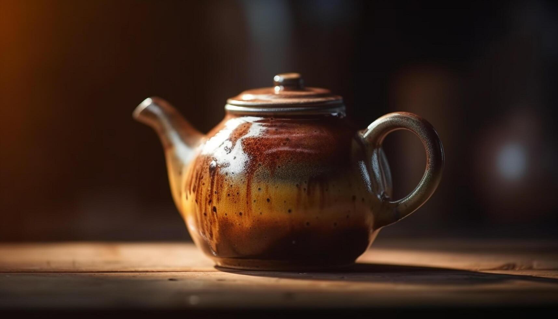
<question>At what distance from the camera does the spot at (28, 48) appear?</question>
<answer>1.199 metres.</answer>
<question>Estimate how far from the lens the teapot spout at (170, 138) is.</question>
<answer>0.921 metres.</answer>
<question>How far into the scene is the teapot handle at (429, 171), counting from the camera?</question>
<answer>0.837 metres.</answer>
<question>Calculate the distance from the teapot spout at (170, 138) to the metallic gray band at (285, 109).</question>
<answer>0.118 metres.</answer>
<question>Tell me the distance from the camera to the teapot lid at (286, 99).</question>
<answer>0.852 metres.</answer>
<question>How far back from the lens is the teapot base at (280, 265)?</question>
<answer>0.852 metres.</answer>
